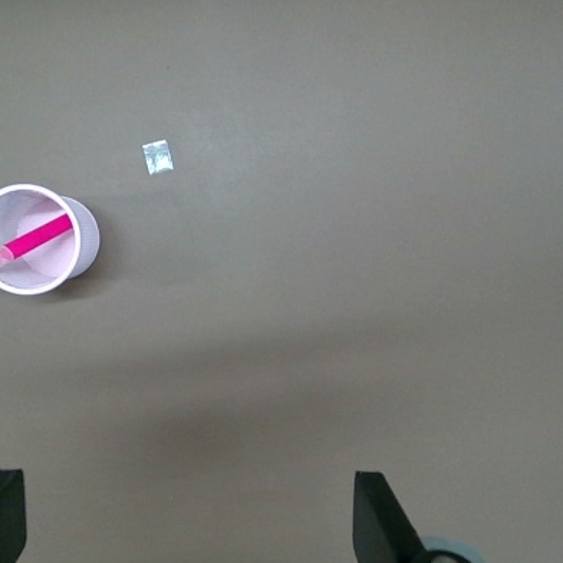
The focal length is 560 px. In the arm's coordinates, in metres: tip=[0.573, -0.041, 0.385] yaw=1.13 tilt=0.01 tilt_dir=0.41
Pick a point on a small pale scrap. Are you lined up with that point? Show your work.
Small pale scrap: pixel (157, 152)
Spot straight below the gripper: (213, 298)
Error right in the image ≈ -0.051 m
Error up in the image ≈ 0.143 m
Image right, in the arm's axes = (cos(yaw), sin(yaw)) = (cos(1.13), sin(1.13)) = (0.427, 0.904)
Image up, in the arm's axes = (-sin(yaw), cos(yaw)) = (-0.904, 0.427)
Move = error right × image right + error up × image up = -0.051 × (0.427, 0.904) + 0.143 × (-0.904, 0.427) = (-0.151, 0.015) m
New position = tip + move = (0.573, -0.041) + (-0.151, 0.015) = (0.422, -0.026) m
Length of the move = √((-0.151)² + 0.015²) = 0.152 m
Lined up (within 0.02 m)? 0.152 ≥ 0.02, so no
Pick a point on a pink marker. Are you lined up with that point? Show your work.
Pink marker: pixel (7, 253)
Spot straight below the gripper: (213, 298)
Error right in the image ≈ -0.167 m
Error up in the image ≈ 0.054 m
Image right, in the arm's axes = (cos(yaw), sin(yaw)) = (cos(1.13), sin(1.13)) = (0.427, 0.904)
Image up, in the arm's axes = (-sin(yaw), cos(yaw)) = (-0.904, 0.427)
Move = error right × image right + error up × image up = -0.167 × (0.427, 0.904) + 0.054 × (-0.904, 0.427) = (-0.120, -0.128) m
New position = tip + move = (0.573, -0.041) + (-0.120, -0.128) = (0.453, -0.169) m
Length of the move = √((-0.120)² + (-0.128)²) = 0.175 m
Lined up (within 0.02 m)? 0.175 ≥ 0.02, so no
